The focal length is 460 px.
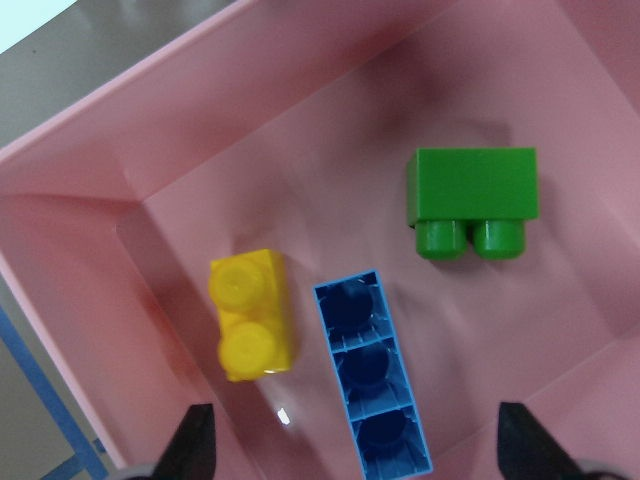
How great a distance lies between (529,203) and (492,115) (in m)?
0.075

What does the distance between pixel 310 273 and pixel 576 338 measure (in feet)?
0.540

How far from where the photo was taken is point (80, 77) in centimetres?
29.1

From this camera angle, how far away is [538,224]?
0.286m

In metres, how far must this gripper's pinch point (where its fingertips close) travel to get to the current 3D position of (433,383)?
0.133

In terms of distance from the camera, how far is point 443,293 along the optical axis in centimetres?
28.3

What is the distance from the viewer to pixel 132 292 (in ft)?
0.865

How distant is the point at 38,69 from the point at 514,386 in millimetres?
354

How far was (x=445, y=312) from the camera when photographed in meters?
0.282

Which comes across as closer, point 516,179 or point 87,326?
point 87,326

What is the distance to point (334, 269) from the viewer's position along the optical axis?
287 mm

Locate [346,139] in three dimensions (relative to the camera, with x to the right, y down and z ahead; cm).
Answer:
(1.4, -6.2, 28.8)

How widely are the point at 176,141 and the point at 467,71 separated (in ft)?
0.597

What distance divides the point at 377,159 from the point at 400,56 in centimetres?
6.6

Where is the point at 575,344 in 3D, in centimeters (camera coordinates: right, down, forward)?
(15.1, 6.3, 27.7)

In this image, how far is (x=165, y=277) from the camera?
11.26 inches

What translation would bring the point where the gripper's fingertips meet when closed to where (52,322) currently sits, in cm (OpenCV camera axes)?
(-12.0, -2.5, 2.3)

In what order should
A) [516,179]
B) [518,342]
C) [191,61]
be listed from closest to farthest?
[191,61] → [516,179] → [518,342]

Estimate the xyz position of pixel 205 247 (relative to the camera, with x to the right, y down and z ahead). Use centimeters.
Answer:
(-7.4, 0.5, 28.7)

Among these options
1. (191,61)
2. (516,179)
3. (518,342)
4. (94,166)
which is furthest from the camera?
(518,342)

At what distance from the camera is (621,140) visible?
0.291 m

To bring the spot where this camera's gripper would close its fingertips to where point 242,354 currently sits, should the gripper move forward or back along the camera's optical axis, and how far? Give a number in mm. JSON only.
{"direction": "forward", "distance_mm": 71}

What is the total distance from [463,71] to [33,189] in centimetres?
24.8

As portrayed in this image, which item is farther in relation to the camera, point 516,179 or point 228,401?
point 228,401

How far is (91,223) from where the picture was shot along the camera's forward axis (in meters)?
0.260

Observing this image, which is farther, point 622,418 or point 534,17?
point 534,17

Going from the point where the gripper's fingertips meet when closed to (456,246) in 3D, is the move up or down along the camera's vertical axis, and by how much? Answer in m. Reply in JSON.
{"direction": "up", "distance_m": 0.055}
